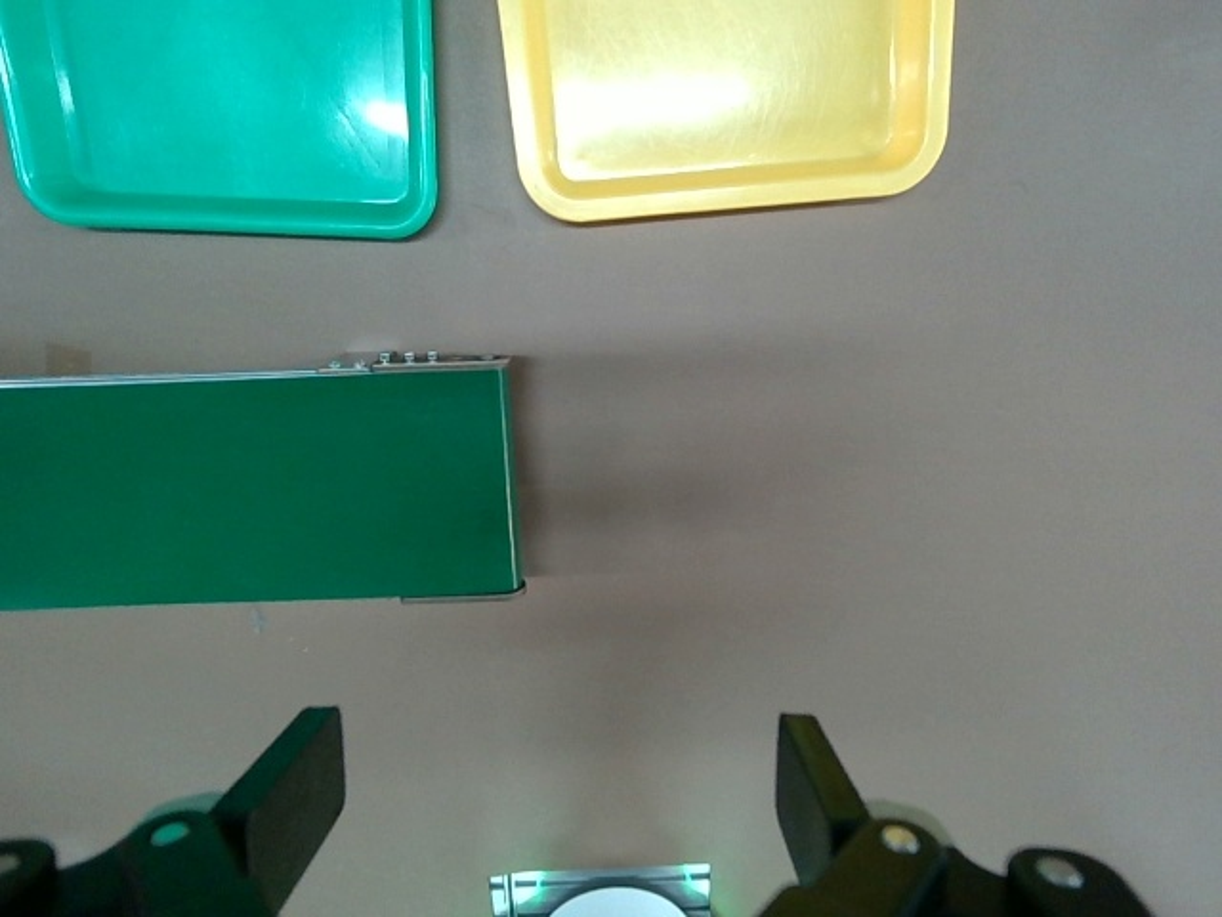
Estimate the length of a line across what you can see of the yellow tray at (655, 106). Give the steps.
Actual span: about 26.4 cm
Edges: (512, 110), (946, 110)
Apparent span = 946 - 512 = 434 px
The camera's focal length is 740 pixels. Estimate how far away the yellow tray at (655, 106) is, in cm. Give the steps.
Depth = focal length * actual span / apparent span = 740 * 26.4 / 434 = 45.0 cm
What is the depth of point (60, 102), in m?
0.450
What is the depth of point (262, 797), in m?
0.116
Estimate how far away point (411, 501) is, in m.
0.469
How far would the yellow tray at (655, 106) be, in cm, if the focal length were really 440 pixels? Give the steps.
Depth = focal length * actual span / apparent span = 440 * 26.4 / 434 = 26.8 cm
